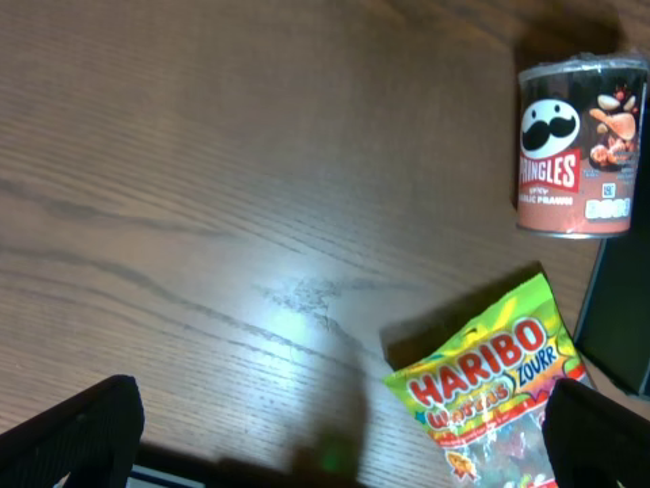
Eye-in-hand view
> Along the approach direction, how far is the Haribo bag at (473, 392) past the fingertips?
6.8 in
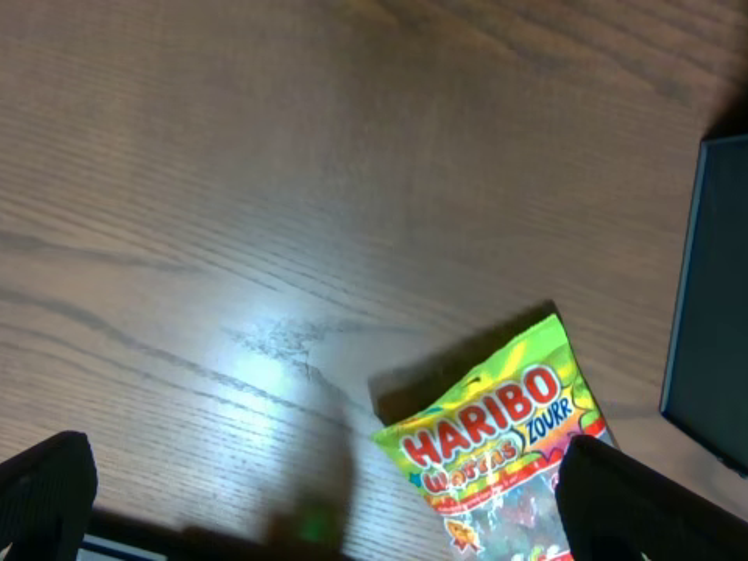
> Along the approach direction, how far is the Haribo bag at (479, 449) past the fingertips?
6.8 in
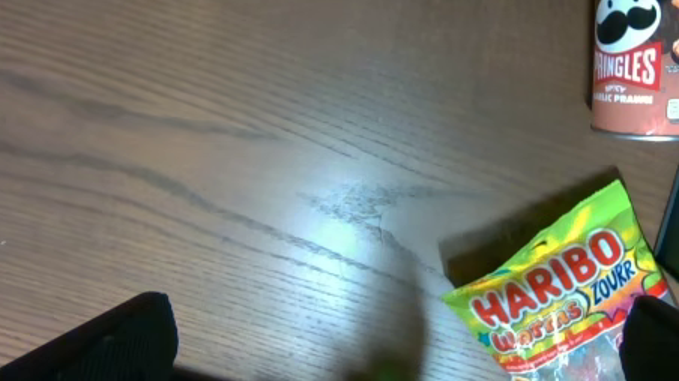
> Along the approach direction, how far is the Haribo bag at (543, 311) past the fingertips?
6.8 in
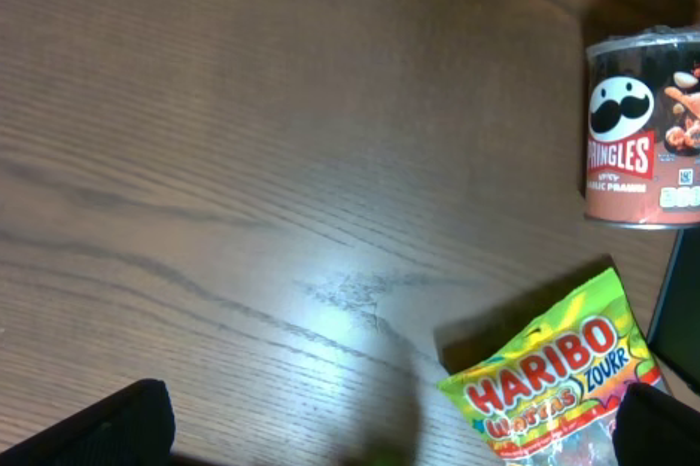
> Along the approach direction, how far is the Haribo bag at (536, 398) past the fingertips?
6.8 in
